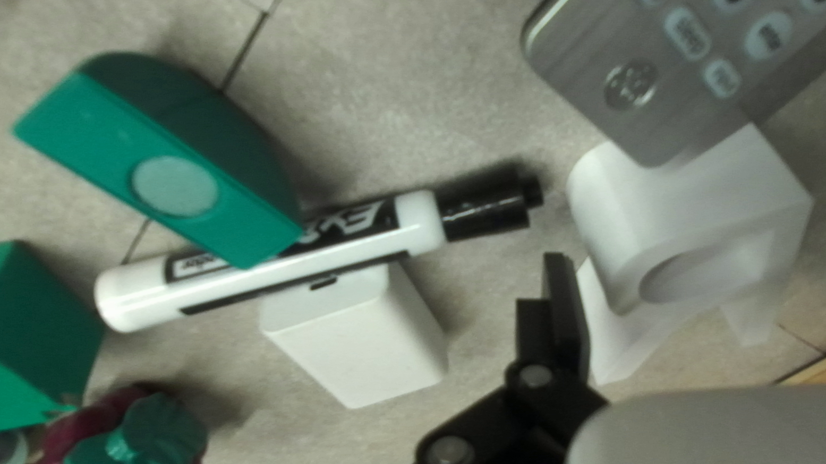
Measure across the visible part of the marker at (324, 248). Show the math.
Real size ≈ 12.0 cm
Endpoints: (97, 307), (541, 192)
Apparent size = √((541 - 97)² + (307 - 192)²) = 459 px
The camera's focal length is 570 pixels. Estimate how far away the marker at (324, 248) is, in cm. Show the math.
Depth = focal length × real size / apparent size = 570 × 12.0 / 459 = 14.9 cm
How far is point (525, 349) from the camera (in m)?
0.120
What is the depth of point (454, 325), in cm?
21.3
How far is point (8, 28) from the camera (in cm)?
11.1
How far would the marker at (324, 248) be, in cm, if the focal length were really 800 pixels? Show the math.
Depth = focal length × real size / apparent size = 800 × 12.0 / 459 = 20.9 cm
